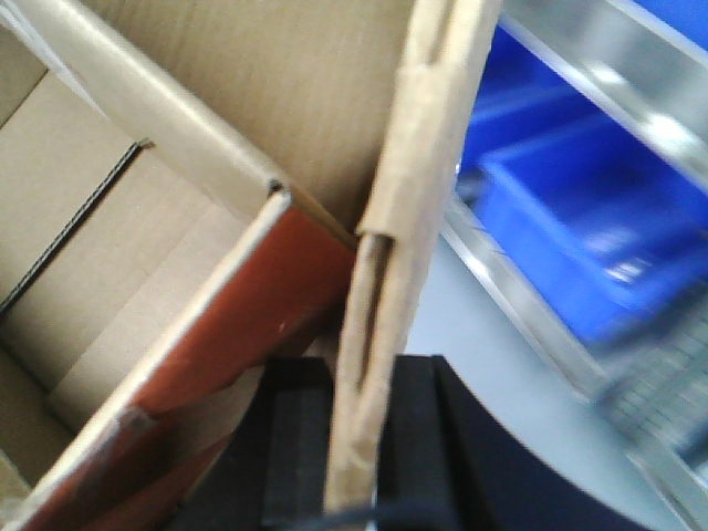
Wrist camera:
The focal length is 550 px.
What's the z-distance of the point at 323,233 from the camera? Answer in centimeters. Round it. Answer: 10
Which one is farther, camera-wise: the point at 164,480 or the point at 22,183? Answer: point at 22,183
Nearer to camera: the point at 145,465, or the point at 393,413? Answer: point at 393,413
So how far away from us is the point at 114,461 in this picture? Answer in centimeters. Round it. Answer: 10
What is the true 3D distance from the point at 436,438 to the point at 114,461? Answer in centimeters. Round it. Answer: 6
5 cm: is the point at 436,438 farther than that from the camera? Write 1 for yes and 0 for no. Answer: 1
